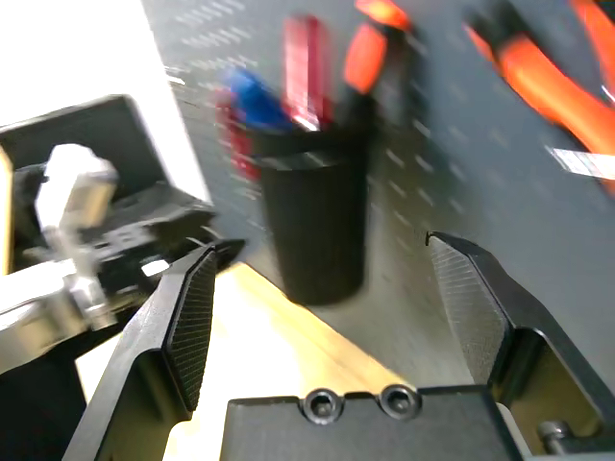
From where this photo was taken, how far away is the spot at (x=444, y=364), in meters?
roughly 0.319 m

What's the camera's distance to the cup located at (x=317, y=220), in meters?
roughly 0.194 m

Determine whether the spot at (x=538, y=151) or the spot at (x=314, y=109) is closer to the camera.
the spot at (x=538, y=151)

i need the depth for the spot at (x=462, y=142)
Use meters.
roughly 0.209 m

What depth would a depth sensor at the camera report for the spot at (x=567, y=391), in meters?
roughly 0.069 m

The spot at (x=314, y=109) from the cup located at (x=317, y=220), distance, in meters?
roughly 0.063 m

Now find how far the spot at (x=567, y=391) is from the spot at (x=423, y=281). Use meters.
roughly 0.226 m

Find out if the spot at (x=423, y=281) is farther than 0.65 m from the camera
nope

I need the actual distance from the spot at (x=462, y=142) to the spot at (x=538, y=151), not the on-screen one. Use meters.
roughly 0.040 m

